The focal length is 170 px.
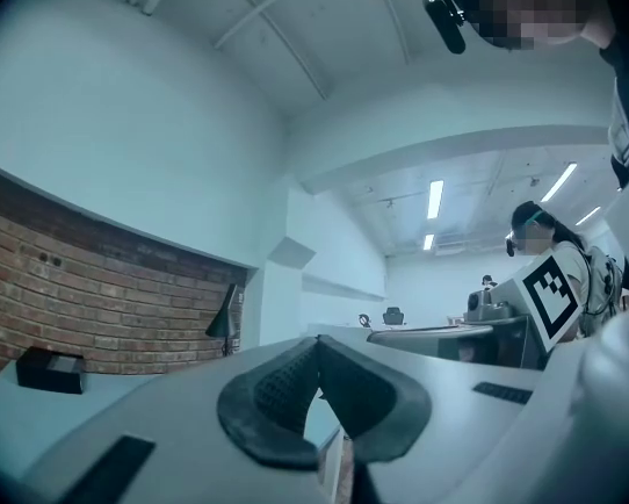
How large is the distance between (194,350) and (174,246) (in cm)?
59.2

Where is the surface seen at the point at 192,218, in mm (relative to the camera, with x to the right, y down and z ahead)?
(-638, -172, 798)

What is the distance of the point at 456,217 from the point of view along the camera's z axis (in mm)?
3422

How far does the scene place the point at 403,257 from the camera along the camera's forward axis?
5.235 m

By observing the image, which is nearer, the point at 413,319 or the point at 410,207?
the point at 410,207

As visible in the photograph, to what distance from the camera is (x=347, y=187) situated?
279.5cm

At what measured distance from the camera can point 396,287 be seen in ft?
16.649

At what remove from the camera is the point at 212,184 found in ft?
3.013

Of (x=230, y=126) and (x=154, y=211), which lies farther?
(x=230, y=126)

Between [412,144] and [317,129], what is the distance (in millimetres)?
909

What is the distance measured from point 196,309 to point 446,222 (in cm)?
489.1

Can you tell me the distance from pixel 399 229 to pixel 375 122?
3.340m

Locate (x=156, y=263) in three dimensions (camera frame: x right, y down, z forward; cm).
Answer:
(-80.9, 5.7, 71.6)

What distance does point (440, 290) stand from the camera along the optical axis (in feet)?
14.524

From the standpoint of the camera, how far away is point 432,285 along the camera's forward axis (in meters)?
4.588

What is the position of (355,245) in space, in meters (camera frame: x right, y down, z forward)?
(0.725, -0.113, 3.025)

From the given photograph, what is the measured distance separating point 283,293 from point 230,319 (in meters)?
0.527

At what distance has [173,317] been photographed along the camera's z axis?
29.49 inches

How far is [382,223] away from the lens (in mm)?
3801

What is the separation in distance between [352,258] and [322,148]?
180.6 centimetres

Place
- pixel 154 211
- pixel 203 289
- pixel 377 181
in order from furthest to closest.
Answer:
pixel 377 181 > pixel 203 289 > pixel 154 211

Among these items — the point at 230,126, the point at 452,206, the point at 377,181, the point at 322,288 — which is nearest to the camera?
the point at 230,126

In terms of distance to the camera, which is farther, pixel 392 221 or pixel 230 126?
pixel 392 221
